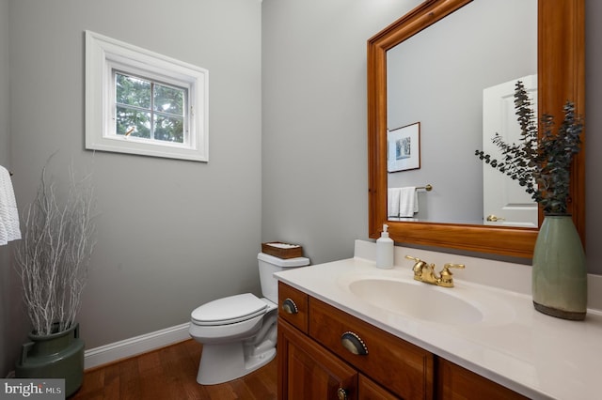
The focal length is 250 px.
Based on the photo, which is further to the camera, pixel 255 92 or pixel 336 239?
pixel 255 92

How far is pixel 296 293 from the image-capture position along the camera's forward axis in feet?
3.20

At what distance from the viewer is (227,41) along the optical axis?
210 centimetres

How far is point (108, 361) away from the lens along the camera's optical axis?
5.33ft

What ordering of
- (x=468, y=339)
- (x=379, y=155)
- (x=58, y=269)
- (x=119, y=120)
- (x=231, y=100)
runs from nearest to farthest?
(x=468, y=339), (x=379, y=155), (x=58, y=269), (x=119, y=120), (x=231, y=100)

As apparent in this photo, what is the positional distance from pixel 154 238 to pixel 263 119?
129 centimetres

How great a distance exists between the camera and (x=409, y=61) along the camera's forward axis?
3.83ft

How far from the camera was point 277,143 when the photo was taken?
81.4 inches

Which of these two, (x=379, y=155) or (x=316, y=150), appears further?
(x=316, y=150)

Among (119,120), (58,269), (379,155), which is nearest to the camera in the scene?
(379,155)

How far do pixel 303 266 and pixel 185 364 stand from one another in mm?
981

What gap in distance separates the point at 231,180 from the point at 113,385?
4.87ft

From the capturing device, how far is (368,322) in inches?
27.0

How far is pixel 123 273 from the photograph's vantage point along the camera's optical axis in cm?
170

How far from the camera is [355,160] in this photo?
1409 millimetres

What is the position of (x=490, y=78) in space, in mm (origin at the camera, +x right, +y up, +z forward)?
(686, 441, 921)

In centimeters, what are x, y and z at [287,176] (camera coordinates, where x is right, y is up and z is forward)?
(-10, 18, 196)

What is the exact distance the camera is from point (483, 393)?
473 mm

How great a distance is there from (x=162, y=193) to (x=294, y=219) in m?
0.97

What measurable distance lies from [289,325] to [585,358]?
82cm

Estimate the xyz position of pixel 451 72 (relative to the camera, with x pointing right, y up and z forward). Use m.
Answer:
(0.61, 0.52, 1.04)

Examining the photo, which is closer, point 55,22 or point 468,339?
point 468,339

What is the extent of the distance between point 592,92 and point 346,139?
0.93 metres
